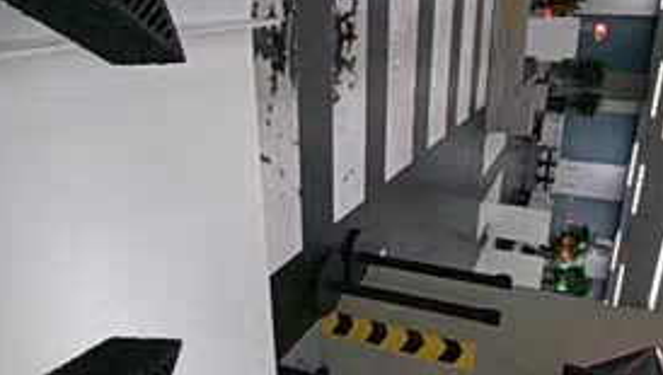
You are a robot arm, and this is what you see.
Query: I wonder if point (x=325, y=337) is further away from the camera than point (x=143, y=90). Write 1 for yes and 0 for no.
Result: 1
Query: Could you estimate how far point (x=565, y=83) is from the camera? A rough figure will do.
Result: Approximately 1325 centimeters.
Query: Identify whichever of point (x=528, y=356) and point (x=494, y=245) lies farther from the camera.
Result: Point (x=494, y=245).
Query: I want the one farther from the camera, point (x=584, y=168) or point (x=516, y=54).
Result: Point (x=584, y=168).
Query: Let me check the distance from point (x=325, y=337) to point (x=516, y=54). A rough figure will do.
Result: Approximately 561 centimeters.
